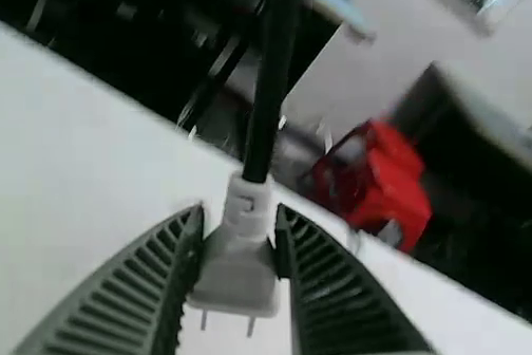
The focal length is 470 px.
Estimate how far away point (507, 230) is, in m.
2.130
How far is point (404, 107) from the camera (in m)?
2.309
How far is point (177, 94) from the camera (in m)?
1.471
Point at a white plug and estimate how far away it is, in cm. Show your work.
Location: (236, 283)
Edge pixels: (230, 312), (254, 184)
Apparent span = √((254 - 230)² + (312 - 184)²) = 130 px
Physical span ≈ 3.2 cm
Distance = focal length × physical span / apparent span = 470 × 3.2 / 130 = 11.6 cm
